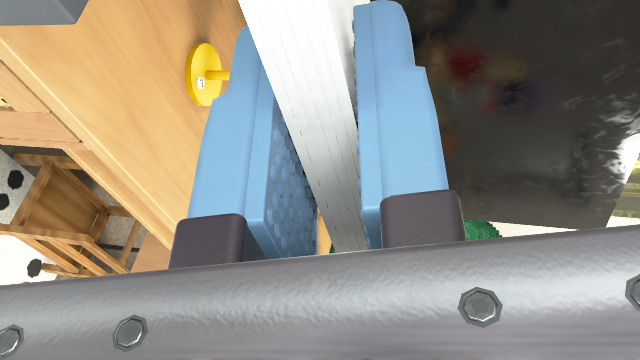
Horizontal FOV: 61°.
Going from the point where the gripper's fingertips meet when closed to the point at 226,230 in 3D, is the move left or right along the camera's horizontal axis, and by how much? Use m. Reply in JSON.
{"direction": "left", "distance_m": 0.017}

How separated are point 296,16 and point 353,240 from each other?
2.51 inches

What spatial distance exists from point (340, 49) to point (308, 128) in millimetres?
16

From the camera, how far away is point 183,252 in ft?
0.267

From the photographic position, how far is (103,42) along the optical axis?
0.594 meters

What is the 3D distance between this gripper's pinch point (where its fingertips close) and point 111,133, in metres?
0.545

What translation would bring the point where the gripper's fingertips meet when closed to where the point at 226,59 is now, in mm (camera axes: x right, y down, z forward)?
(-151, -166, 732)

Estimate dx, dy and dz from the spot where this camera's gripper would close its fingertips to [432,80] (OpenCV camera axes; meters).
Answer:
(0.166, -0.125, 0.691)

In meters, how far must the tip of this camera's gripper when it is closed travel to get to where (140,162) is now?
0.587

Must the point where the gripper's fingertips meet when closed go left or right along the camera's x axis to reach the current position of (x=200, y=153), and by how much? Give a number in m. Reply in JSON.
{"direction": "left", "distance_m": 0.024}

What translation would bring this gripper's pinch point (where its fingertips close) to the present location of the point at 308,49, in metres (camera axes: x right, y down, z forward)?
(-0.005, 0.005, -0.046)

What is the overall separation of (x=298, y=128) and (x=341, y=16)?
0.032 metres

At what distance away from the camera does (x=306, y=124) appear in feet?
0.314

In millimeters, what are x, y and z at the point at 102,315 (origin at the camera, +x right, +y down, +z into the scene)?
(-29, 18, 72)

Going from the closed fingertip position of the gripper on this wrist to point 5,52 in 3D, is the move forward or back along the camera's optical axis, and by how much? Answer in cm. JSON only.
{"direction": "forward", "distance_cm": 35.7}

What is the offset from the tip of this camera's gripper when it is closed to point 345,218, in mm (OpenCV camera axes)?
(2, 33, -9)

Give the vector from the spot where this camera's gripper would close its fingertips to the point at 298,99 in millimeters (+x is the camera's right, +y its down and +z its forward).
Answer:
(-7, 11, -38)

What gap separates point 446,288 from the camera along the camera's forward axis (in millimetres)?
64

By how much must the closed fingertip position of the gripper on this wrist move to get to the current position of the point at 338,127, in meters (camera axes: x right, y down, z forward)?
(0.000, 0.015, -0.032)

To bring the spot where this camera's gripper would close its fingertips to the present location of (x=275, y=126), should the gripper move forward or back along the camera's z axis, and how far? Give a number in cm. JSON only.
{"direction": "back", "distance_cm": 3.0}
